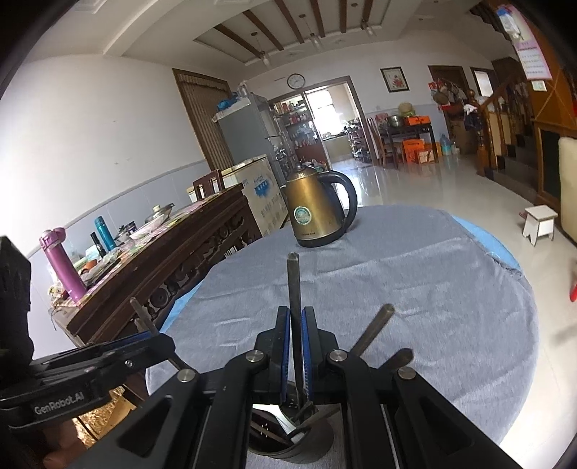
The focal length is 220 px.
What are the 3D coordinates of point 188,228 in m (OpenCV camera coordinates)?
(-0.346, -0.087, 0.681)

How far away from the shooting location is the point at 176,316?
52.8 cm

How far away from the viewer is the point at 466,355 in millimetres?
203

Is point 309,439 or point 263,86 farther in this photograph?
point 263,86

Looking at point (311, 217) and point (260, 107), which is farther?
point (260, 107)

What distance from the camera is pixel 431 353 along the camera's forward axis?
23.5cm

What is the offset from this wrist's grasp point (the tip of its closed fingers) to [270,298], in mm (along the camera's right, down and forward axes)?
(-48, 59, 346)

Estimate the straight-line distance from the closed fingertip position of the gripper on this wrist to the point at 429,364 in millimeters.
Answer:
229

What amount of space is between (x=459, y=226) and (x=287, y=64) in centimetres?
462.2

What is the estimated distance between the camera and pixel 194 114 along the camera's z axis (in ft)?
6.996

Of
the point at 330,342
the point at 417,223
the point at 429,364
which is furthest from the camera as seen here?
the point at 417,223

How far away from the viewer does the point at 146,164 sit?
1493mm

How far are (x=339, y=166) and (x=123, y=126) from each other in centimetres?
400.0

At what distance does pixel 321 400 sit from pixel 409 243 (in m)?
0.486

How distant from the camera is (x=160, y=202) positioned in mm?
1624

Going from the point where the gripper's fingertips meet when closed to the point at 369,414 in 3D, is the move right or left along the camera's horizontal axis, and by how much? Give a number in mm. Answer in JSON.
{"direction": "right", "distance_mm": 20}

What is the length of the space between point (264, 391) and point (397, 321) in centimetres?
30.5

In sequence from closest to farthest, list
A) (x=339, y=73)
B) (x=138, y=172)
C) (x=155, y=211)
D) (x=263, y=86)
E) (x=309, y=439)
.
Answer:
(x=309, y=439) → (x=155, y=211) → (x=138, y=172) → (x=339, y=73) → (x=263, y=86)

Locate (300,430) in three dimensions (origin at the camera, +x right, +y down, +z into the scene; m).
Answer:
(0.007, 0.148, 0.143)

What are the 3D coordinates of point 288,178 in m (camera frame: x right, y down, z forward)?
(-0.009, -0.207, 0.583)

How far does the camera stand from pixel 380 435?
0.132ft

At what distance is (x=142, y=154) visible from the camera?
4.730 ft

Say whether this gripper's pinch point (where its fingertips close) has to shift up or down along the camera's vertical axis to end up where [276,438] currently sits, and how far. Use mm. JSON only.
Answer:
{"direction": "down", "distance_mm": 139}

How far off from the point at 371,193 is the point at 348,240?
2.329 m

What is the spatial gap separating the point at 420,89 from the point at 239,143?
3.684 m

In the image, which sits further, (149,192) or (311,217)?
(149,192)

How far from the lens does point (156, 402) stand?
0.157 ft
